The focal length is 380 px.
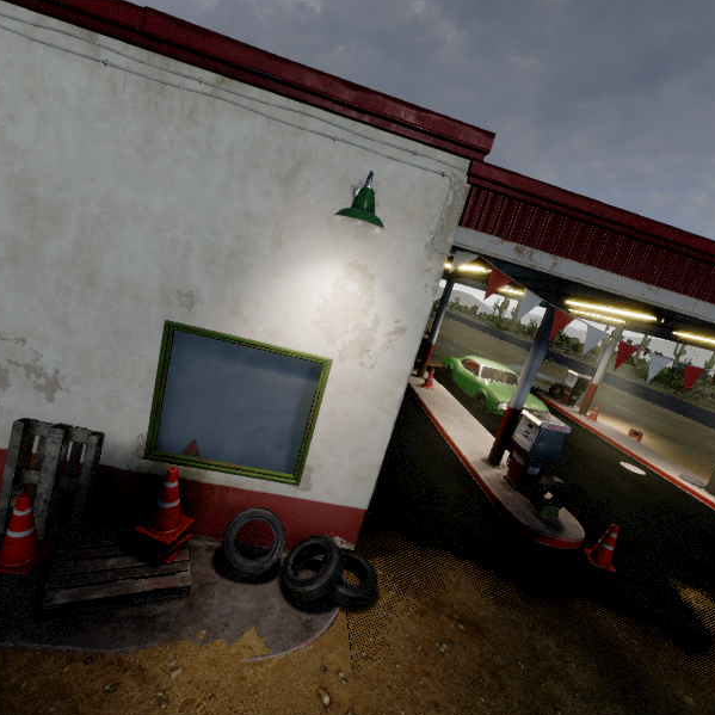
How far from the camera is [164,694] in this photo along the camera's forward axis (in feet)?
9.63

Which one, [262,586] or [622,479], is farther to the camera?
[622,479]

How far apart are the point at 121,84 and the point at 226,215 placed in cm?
132

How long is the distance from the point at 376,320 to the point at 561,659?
433 cm

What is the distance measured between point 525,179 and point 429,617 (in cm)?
482

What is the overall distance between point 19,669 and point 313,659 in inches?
91.6

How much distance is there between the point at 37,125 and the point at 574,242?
5217 mm

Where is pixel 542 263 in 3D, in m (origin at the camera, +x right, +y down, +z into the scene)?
(1.97, -1.01, 4.13)

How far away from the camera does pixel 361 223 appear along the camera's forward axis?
3503 millimetres

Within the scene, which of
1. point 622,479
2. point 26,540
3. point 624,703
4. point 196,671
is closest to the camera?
point 196,671

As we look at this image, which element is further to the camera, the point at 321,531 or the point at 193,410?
the point at 321,531

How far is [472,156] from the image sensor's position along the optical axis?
146 inches

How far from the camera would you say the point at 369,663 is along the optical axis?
3671 mm

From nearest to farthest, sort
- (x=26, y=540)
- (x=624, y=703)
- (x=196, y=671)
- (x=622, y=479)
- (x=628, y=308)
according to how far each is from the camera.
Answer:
(x=196, y=671) → (x=26, y=540) → (x=624, y=703) → (x=628, y=308) → (x=622, y=479)

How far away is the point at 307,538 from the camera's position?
14.8 ft

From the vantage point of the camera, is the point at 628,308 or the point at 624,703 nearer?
the point at 624,703

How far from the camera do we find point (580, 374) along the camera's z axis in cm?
1628

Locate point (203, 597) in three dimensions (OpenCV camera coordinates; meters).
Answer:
(-1.56, 2.43, 3.82)

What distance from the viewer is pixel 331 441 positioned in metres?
4.38

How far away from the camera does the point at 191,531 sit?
4460 mm

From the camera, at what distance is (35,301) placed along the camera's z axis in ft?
11.8

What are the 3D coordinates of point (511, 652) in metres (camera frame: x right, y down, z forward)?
(1.69, 3.24, 4.23)

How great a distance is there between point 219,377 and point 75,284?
5.23ft
